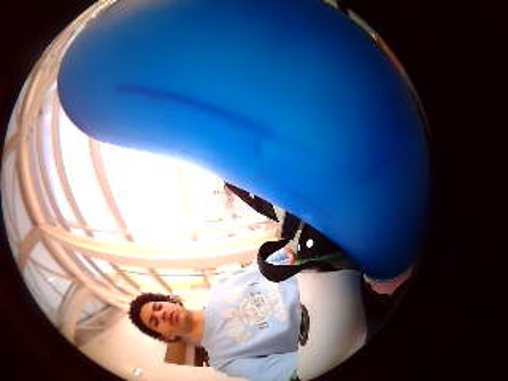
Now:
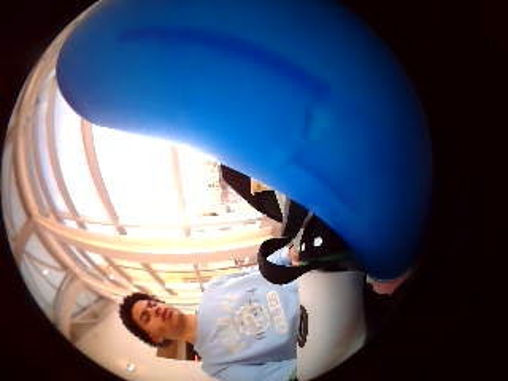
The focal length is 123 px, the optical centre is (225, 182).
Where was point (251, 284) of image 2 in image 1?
[253, 279]
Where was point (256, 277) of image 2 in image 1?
[257, 272]
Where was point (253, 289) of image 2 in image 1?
[254, 283]
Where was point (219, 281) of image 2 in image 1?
[224, 278]
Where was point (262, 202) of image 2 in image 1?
[263, 204]
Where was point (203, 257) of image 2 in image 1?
[211, 261]
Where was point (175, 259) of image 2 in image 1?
[183, 264]
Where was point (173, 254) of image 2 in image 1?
[182, 259]
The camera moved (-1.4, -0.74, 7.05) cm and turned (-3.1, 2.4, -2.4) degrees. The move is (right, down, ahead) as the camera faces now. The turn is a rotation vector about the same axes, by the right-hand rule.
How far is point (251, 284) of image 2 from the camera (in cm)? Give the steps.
In image 1: (253, 279)
Lens distortion: too large to triangulate
Depth ≈ 37.0 cm
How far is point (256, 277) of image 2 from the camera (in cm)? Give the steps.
In image 1: (257, 272)
Lens distortion: too large to triangulate
Depth ≈ 39.3 cm
